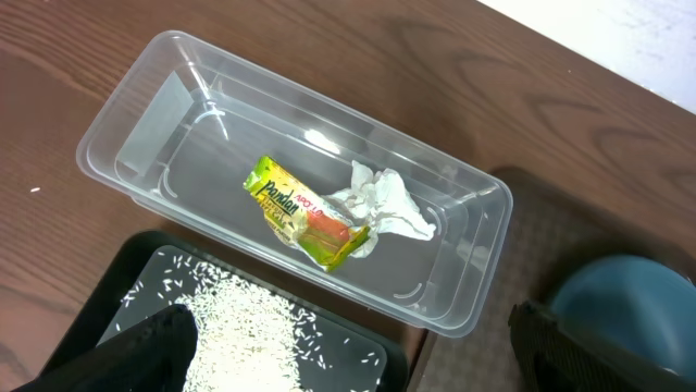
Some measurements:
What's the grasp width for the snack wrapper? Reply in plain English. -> The snack wrapper measures 5.5 centimeters across.
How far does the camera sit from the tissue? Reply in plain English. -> The estimated depth of the tissue from the camera is 34.0 centimeters.
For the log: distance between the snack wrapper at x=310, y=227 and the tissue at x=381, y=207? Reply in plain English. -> Going straight from the snack wrapper at x=310, y=227 to the tissue at x=381, y=207 covers 7.0 centimeters.
